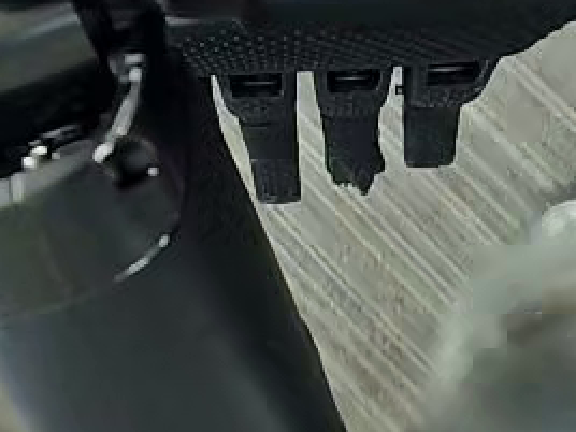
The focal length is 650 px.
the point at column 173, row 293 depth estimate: 7 cm.
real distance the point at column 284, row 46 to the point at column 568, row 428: 10 cm.
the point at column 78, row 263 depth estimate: 6 cm.
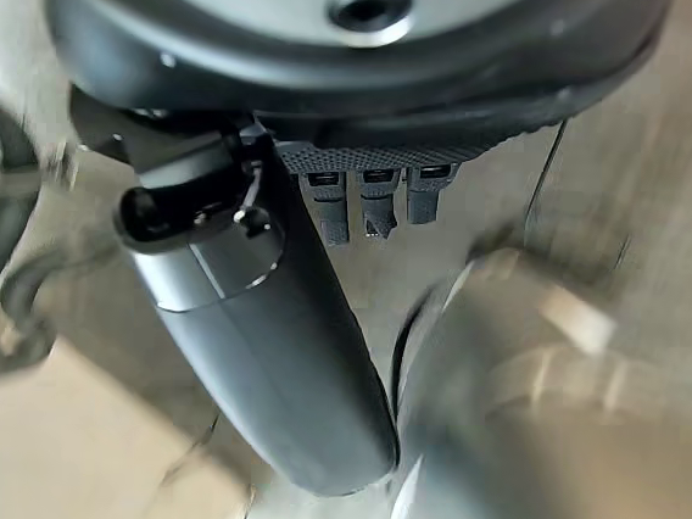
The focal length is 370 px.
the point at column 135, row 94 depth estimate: 5 cm.
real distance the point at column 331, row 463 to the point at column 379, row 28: 9 cm.
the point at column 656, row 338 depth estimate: 54 cm.
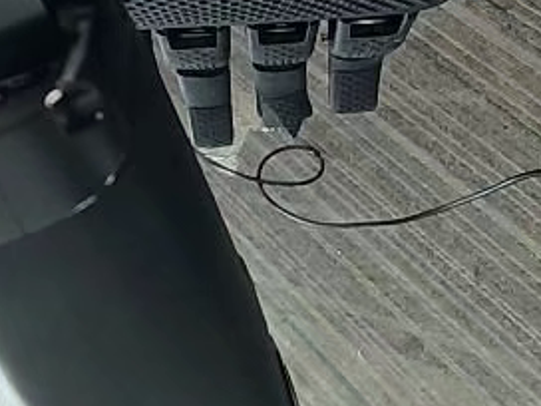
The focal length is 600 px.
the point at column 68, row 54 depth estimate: 6 cm.
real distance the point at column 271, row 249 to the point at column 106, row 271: 92 cm.
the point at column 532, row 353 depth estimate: 78 cm.
